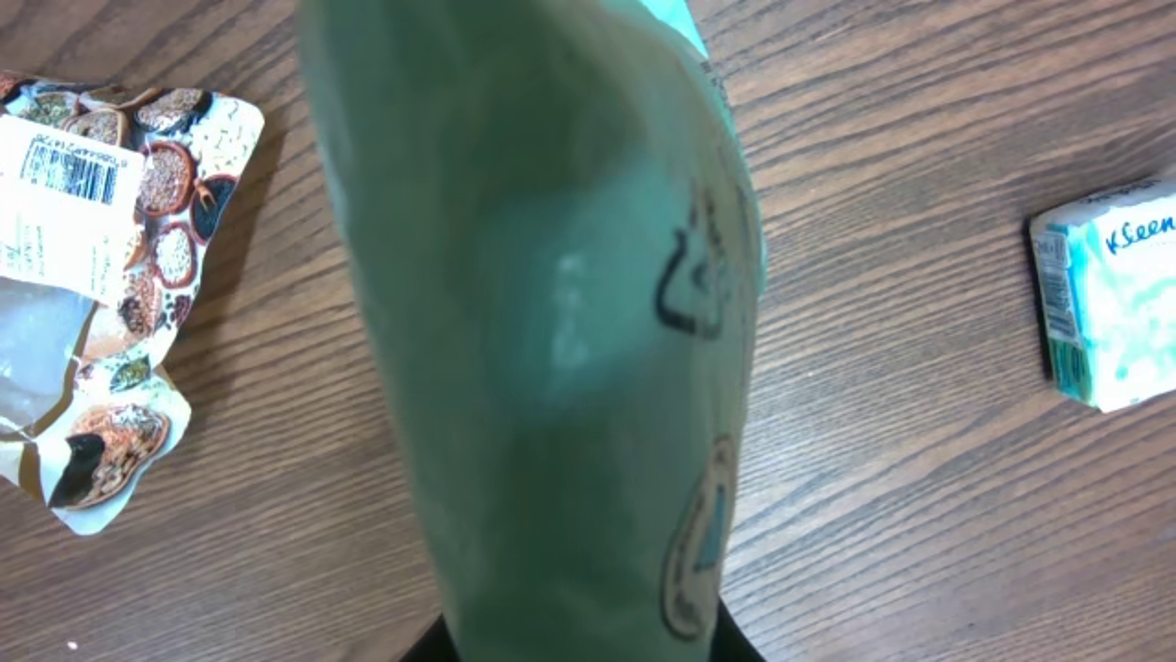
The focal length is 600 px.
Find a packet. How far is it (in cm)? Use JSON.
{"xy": [124, 157], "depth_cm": 17.4}
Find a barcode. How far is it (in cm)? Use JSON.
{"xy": [56, 168], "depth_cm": 17.1}
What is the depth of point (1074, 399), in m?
0.247
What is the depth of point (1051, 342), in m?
0.231
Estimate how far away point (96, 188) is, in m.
0.174
